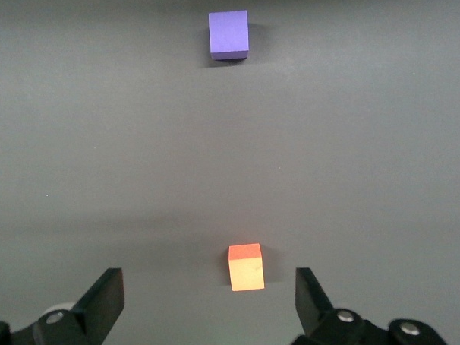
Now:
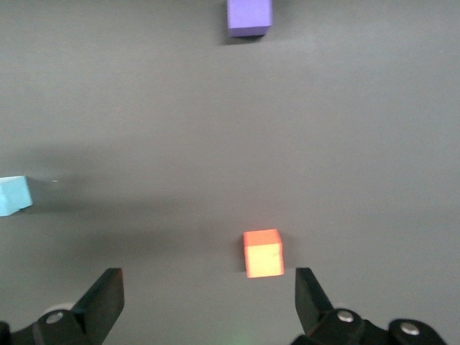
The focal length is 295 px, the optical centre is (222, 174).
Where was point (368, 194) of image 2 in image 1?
[348, 209]
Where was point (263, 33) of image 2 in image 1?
[243, 57]
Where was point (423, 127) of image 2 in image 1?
[399, 145]
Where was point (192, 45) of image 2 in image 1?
[177, 68]
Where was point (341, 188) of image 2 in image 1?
[322, 204]
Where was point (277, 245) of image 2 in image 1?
[259, 259]
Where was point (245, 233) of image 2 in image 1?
[229, 247]
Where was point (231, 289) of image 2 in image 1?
[216, 303]
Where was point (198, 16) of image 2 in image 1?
[183, 41]
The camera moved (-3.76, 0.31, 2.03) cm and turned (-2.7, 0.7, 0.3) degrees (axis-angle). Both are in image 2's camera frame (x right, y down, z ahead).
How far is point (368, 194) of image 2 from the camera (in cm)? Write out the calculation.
In image 1: (348, 209)
Lens distortion: small
Corrected for the turn = (348, 209) rotated by (2.7, -0.7, -0.3) degrees = (343, 194)
Parallax in x = 343 - 368 = -25 px
Pixels from centre = 343 - 222 = 121 px
Depth = (focal length × move right - pixels from centre × move ahead) / parallax = (295 × (-3.76) - 121 × 2.03) / (-25) = (-1109.2 - 245.63) / (-25) = -1354.83 / (-25) = 54.2 cm
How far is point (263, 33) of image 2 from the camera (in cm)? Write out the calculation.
In image 1: (243, 57)
Lens distortion: small
Corrected for the turn = (243, 57) rotated by (2.7, -0.7, -0.3) degrees = (239, 41)
Parallax in x = 239 - 263 = -24 px
Pixels from centre = 239 - 222 = 17 px
Depth = (focal length × move right - pixels from centre × move ahead) / parallax = (295 × (-3.76) - 17 × 2.03) / (-24) = (-1109.2 - 34.51) / (-24) = -1143.71 / (-24) = 47.7 cm
